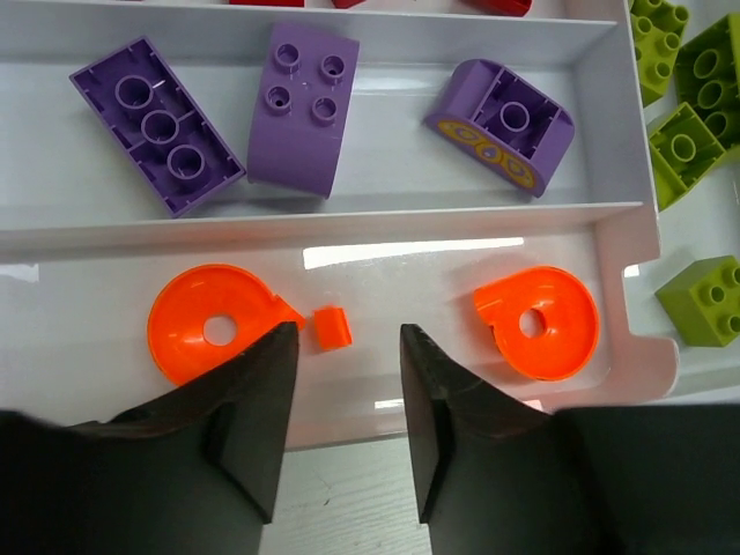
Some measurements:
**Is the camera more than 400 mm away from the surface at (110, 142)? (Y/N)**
N

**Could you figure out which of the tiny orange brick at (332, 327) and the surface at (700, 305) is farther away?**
The surface at (700, 305) is the farther one.

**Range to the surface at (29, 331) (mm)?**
It's about 168 mm away.

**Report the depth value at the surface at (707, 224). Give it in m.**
Maybe 0.231 m.

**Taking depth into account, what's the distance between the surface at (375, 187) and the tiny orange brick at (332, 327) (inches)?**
I get 2.6 in.

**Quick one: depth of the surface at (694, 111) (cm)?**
Approximately 20.7 cm.

